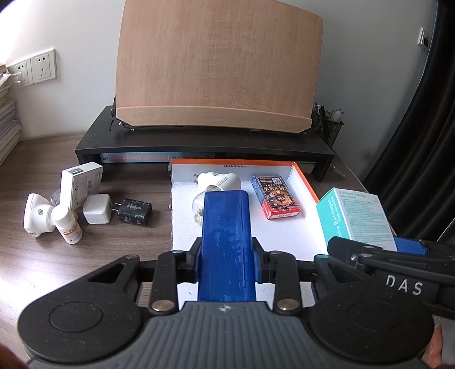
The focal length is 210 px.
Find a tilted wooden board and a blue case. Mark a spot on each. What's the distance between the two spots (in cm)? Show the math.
Tilted wooden board: at (219, 65), depth ~ 32.4 cm
Blue case: at (226, 241), depth ~ 12.2 cm
Offset across the image ~ 25.4 cm
Depth offset = 32.4 - 12.2 = 20.2 cm
Distance = sqrt(offset across the image**2 + depth offset**2) = sqrt(25.4**2 + 20.2**2) = 32.5 cm
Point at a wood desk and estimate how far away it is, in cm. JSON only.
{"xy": [71, 255], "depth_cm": 23.3}
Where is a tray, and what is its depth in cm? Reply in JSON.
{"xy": [287, 236], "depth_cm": 31.7}
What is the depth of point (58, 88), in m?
0.36
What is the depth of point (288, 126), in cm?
39.0
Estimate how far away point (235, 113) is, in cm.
36.0
